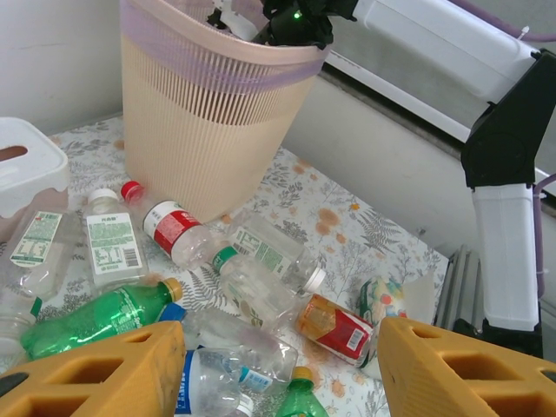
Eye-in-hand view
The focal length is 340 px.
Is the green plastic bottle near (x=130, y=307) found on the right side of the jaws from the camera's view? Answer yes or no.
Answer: no
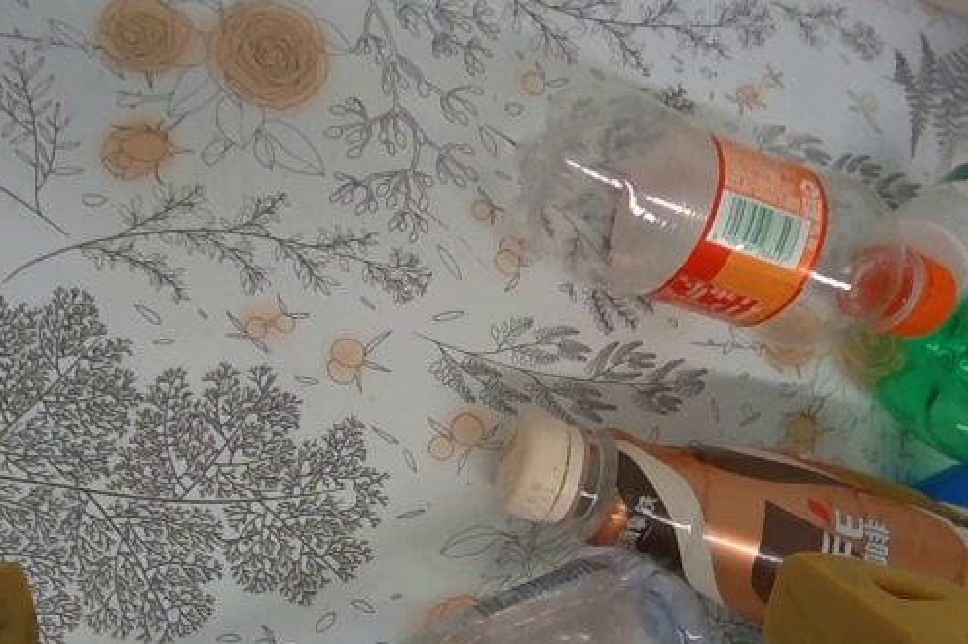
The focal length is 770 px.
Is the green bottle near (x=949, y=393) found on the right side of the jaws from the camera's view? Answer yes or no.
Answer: yes
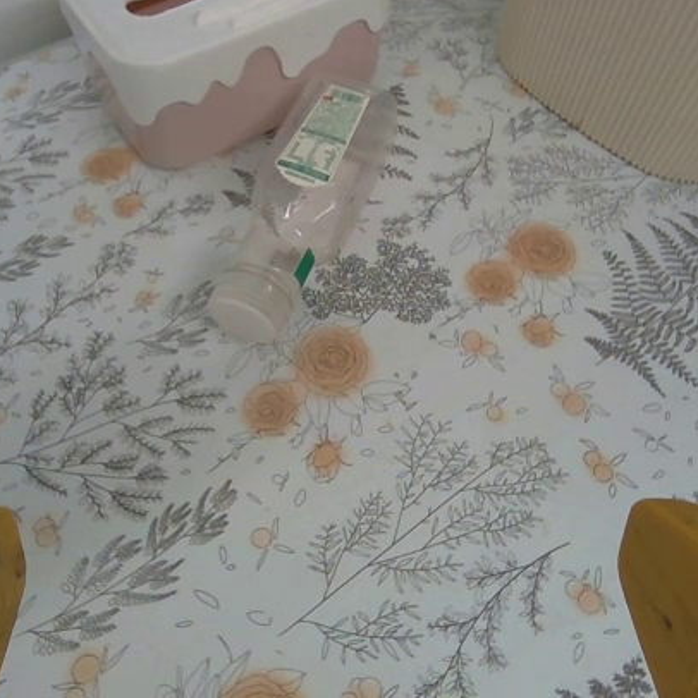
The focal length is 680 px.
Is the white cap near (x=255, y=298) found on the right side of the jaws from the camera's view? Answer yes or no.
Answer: no
